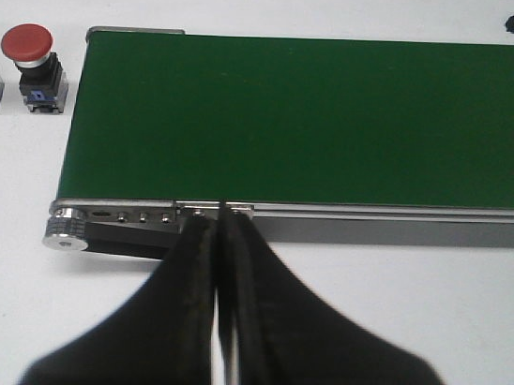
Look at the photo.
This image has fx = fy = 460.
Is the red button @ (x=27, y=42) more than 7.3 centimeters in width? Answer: no
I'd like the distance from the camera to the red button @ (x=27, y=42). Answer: The camera is separated from the red button @ (x=27, y=42) by 36.1 centimeters.
